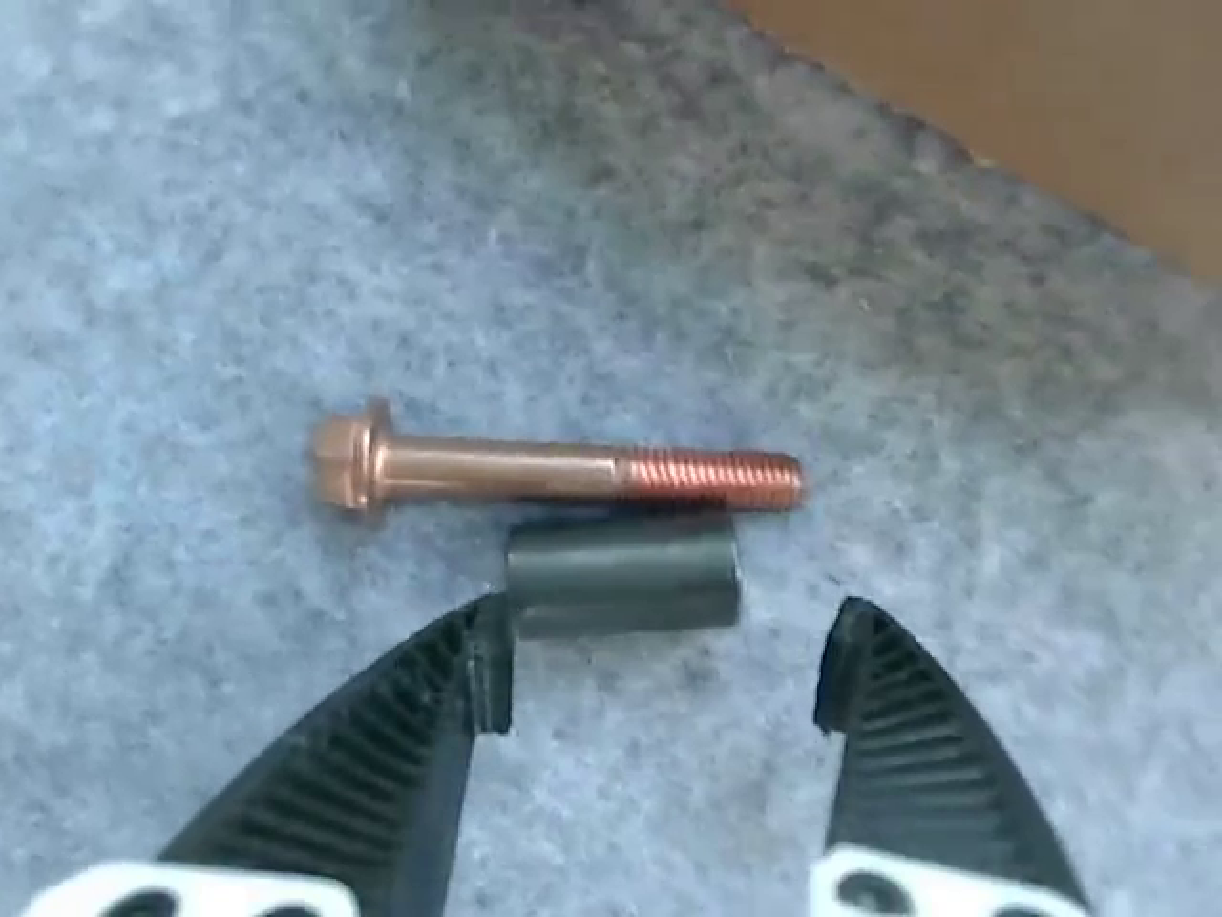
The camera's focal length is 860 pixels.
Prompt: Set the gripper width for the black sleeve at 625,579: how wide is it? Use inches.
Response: Around 0.7 inches, I'd say.

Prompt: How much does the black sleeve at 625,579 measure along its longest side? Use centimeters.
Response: Roughly 3.7 centimeters at its longest.

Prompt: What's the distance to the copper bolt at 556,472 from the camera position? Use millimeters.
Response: Looks like 136 millimeters.

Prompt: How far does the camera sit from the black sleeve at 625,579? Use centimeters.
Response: The camera is 13.4 centimeters from the black sleeve at 625,579.

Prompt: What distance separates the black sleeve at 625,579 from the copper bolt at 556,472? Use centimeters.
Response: Roughly 2.0 centimeters in a straight line.

